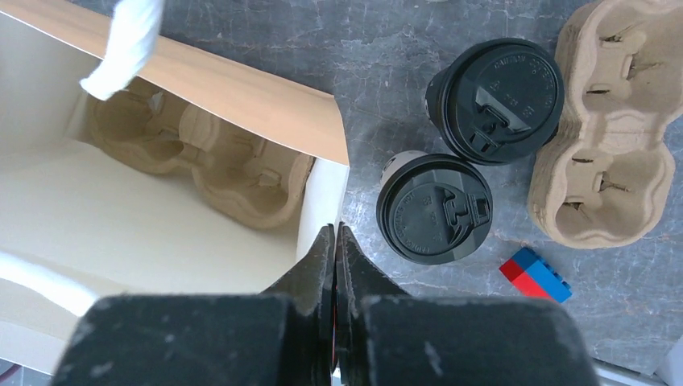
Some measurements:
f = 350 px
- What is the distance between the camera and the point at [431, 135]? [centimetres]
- Around 36.3 cm
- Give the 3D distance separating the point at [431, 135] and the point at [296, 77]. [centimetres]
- Around 15.0 cm
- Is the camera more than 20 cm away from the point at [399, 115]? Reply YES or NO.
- YES
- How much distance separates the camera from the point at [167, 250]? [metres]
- Around 0.249 m
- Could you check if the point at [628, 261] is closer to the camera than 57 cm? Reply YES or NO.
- YES
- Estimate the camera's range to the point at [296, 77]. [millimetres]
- Around 346 mm
